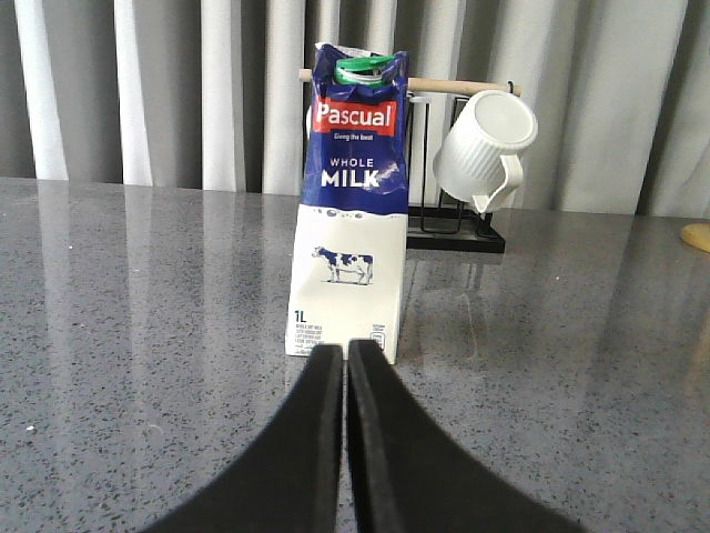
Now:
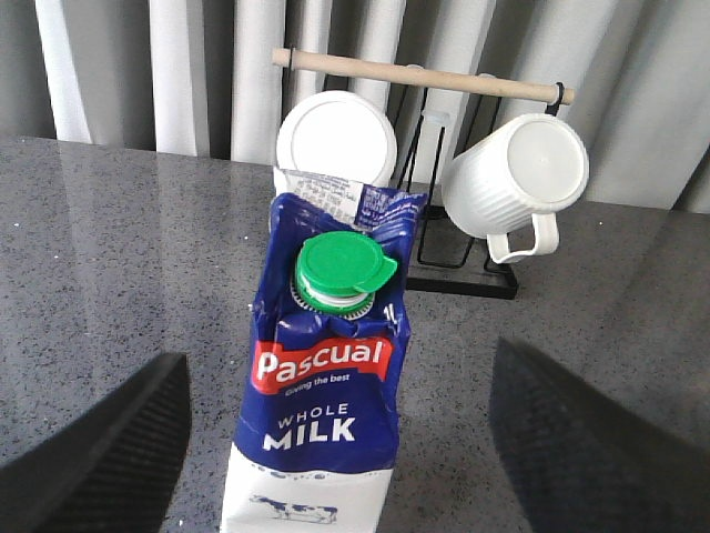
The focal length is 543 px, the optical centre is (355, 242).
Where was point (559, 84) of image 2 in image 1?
[510, 83]
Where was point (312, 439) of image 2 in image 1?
[352, 184]
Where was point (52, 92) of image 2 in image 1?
[124, 144]
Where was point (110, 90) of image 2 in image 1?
[169, 142]
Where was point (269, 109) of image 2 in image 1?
[293, 146]
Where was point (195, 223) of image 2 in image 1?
[239, 220]
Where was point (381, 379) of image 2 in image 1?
[391, 136]
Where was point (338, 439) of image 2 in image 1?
[369, 185]
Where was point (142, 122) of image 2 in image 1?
[191, 170]
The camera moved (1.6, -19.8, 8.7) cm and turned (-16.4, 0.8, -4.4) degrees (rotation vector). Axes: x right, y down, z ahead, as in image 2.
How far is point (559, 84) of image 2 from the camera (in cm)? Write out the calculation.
Match in image 1: (510, 83)
Lens distortion: small
Corrected for the turn = (510, 83) rotated by (16.4, -0.8, 4.4) degrees = (542, -91)
Shift in y = -91 - 84 = -175 px
Pixels from centre = -91 - 242 = -333 px
Depth = (focal length · move down - pixels from centre · move ahead) / shift = (543 · (-19.8) - (-333) · 8.7) / (-175) = (-10751.4 - (-2897.1)) / (-175) = -7854.3 / (-175) = 44.9 cm
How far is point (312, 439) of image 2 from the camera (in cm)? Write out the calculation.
Match in image 1: (352, 184)
Lens distortion: small
Corrected for the turn = (352, 184) rotated by (16.4, -0.8, 4.4) degrees = (355, 17)
Shift in y = 17 - 439 = -422 px
Pixels from centre = 17 - 242 = -225 px
Depth = (focal length · move down - pixels from centre · move ahead) / shift = (543 · (-19.8) - (-225) · 8.7) / (-422) = (-10751.4 - (-1957.5)) / (-422) = -8793.9 / (-422) = 20.8 cm
